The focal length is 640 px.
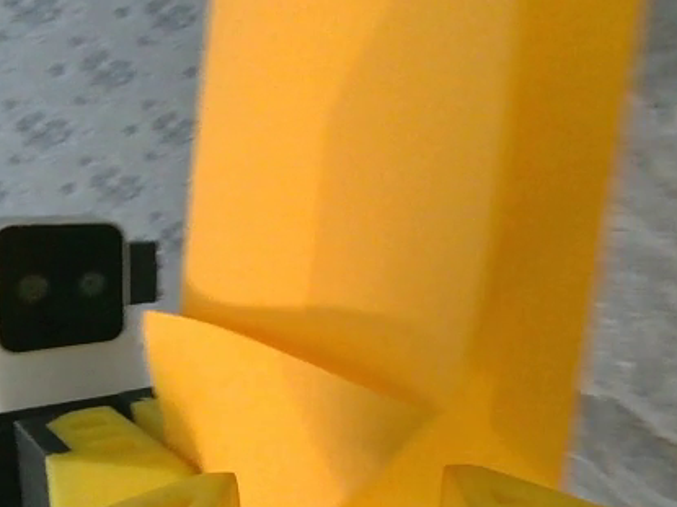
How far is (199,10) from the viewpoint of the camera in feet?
2.08

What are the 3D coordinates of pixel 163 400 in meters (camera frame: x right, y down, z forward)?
(-0.044, 0.037, 0.159)

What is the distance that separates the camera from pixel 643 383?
24.7 cm

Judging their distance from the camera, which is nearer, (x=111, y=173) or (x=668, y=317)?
(x=668, y=317)

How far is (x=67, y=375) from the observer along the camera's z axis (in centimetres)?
21.0

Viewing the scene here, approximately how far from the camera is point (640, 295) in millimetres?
245

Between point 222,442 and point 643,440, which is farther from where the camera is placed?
point 643,440

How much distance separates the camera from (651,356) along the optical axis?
0.24 m

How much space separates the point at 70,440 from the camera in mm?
160

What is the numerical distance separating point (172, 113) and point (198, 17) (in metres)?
0.10

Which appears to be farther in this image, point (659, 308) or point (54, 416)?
point (659, 308)

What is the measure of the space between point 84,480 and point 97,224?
0.09 meters

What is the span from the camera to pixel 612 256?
25.7 centimetres

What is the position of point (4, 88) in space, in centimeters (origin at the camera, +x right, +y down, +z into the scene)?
(-30.9, -15.2, 58.3)

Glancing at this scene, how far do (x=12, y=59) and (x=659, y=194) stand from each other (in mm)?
566

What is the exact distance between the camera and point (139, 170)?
25.07 inches

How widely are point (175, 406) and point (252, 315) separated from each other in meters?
0.04

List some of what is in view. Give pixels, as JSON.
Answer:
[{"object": "paper", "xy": [413, 144]}]
